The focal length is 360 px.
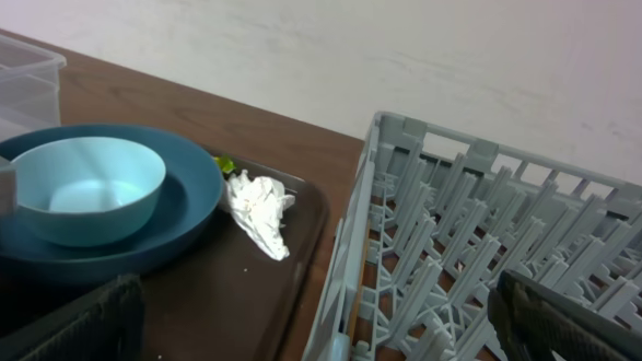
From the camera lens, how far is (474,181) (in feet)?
1.539

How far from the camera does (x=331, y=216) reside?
415 millimetres

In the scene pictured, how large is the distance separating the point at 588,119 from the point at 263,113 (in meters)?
0.510

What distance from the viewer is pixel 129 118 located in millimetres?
494

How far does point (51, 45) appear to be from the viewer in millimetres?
659

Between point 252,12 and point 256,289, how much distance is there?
45.2cm

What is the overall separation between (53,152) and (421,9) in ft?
1.609

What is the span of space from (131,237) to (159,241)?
0.023 metres

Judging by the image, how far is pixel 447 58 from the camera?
21.03 inches

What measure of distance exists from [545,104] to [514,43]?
106mm

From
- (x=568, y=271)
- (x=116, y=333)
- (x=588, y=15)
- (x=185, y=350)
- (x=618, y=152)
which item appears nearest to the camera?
(x=116, y=333)

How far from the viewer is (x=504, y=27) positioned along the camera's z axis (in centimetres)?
50.0

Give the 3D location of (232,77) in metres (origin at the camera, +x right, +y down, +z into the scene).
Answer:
(-0.157, -0.183, 0.620)

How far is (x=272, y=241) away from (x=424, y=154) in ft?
0.811

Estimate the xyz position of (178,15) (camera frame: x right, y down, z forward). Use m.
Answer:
(-0.242, -0.280, 0.590)

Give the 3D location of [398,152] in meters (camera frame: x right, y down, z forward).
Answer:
(0.103, -0.037, 0.477)

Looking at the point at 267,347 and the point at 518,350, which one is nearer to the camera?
the point at 518,350

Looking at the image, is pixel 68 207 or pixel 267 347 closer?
pixel 267 347

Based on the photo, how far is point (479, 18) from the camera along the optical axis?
50.0 centimetres

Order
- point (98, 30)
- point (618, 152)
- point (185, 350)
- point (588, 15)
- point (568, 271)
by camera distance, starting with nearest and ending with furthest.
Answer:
point (185, 350)
point (568, 271)
point (588, 15)
point (618, 152)
point (98, 30)

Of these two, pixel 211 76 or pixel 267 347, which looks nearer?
pixel 267 347

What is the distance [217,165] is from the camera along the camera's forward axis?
1.141ft

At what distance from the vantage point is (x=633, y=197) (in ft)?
1.459
